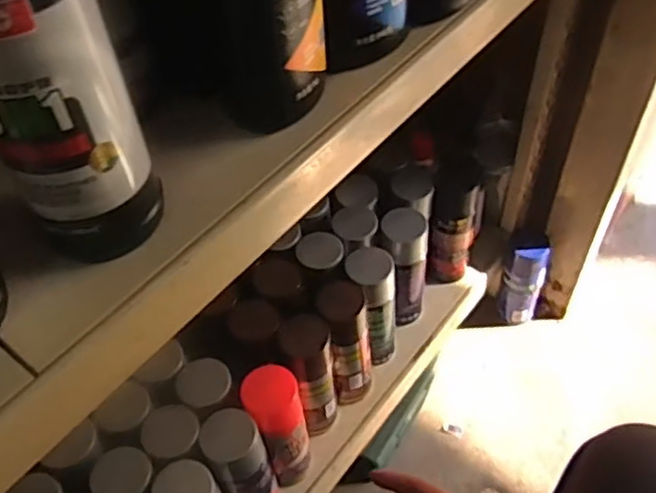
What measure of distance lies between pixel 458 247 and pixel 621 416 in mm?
385

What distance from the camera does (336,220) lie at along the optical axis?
91.4 centimetres

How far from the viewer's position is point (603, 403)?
1078 millimetres

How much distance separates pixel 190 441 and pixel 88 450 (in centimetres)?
11.2

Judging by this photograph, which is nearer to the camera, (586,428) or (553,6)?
(553,6)

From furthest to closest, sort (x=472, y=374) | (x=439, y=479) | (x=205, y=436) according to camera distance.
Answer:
(x=472, y=374), (x=439, y=479), (x=205, y=436)

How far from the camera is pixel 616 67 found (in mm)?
840

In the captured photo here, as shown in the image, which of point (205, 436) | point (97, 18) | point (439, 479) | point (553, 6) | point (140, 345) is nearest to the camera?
point (97, 18)

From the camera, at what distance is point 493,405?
1102 millimetres

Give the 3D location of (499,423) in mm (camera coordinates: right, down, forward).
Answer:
(279, 286, 1087)

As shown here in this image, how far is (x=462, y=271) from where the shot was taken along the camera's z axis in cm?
103.9

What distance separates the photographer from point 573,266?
110.3 centimetres

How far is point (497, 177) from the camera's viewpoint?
1.020 meters

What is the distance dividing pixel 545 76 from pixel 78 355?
703mm

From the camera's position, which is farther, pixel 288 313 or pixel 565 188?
pixel 565 188

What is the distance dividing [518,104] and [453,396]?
0.487 metres

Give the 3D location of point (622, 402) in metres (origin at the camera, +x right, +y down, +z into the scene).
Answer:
(0.473, 0.251, 1.077)

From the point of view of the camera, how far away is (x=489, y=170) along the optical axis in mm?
1016

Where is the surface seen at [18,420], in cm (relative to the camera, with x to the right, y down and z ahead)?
(-17.2, 9.7, 37.2)

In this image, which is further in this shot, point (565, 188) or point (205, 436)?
point (565, 188)

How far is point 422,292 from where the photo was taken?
0.983 m

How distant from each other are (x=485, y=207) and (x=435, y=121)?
16.6cm

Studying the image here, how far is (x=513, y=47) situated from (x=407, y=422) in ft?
1.889
